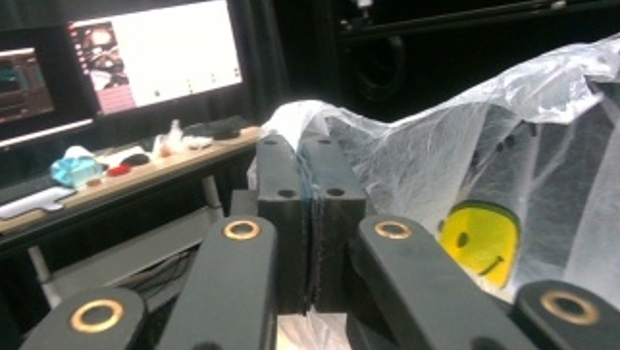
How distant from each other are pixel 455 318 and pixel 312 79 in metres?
1.90

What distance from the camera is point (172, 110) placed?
1660 millimetres

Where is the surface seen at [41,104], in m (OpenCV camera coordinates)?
(-0.903, -0.238, 1.337)

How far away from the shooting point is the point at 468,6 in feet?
4.61

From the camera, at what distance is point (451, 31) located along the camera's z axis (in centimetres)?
141.9

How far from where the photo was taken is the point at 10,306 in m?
1.37

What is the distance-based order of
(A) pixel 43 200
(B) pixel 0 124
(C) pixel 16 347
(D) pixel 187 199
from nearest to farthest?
(A) pixel 43 200
(B) pixel 0 124
(C) pixel 16 347
(D) pixel 187 199

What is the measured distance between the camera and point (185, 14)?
1.60 meters

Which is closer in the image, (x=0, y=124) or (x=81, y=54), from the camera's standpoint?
(x=0, y=124)

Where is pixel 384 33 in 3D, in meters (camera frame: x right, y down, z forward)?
(0.253, -0.489, 1.501)

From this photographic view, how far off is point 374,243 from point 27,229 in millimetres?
1084

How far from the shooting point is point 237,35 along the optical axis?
5.620ft

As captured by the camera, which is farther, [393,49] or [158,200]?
[158,200]

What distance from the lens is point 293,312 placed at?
0.09 meters

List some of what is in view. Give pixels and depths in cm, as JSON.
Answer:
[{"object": "cluttered desk", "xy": [103, 181], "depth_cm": 119.9}]

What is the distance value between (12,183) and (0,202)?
29.0 centimetres

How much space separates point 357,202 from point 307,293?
0.080ft

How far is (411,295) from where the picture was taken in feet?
0.21
